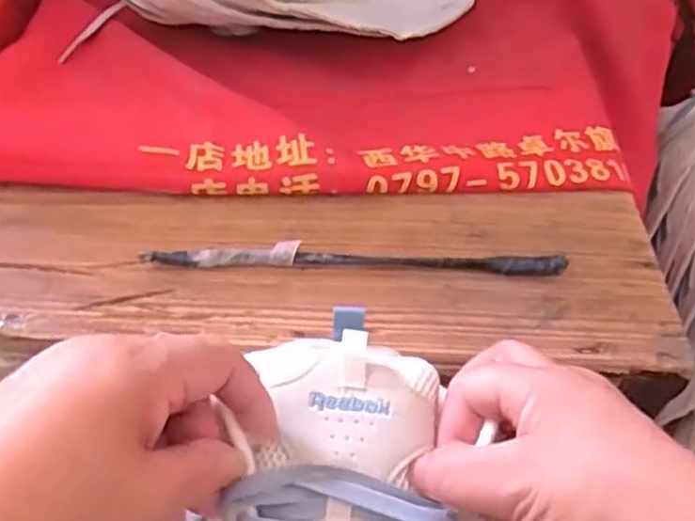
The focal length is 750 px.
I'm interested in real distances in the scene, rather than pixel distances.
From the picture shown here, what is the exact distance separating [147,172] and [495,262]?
206 mm

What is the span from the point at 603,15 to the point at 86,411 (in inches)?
19.34

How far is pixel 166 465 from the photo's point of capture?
0.260 m

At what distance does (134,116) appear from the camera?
0.454 m

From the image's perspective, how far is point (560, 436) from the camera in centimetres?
26.3

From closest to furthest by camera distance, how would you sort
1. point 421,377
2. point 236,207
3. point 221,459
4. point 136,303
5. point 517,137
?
point 221,459, point 421,377, point 136,303, point 236,207, point 517,137

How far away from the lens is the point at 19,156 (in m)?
0.429

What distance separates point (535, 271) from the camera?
41.4cm

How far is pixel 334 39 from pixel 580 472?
1.213ft

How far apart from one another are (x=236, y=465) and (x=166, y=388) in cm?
6.0

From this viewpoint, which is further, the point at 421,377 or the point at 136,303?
the point at 136,303

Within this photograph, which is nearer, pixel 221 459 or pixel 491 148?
pixel 221 459

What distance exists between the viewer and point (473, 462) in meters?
0.275

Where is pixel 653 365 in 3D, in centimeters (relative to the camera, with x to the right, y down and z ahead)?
(16.2, 5.6, 39.4)

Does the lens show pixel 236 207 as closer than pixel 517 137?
Yes

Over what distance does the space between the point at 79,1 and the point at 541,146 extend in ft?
1.087

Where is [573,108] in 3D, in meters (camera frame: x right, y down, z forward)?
(0.153, -0.103, 0.504)

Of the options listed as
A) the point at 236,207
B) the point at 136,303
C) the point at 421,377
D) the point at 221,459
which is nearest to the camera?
the point at 221,459

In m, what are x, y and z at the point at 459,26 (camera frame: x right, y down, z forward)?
(0.081, -0.168, 0.537)

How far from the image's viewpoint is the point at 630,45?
1.885ft

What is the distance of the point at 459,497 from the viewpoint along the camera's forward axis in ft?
0.898

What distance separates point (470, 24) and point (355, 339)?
1.026 feet

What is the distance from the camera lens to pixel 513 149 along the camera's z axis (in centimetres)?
47.5
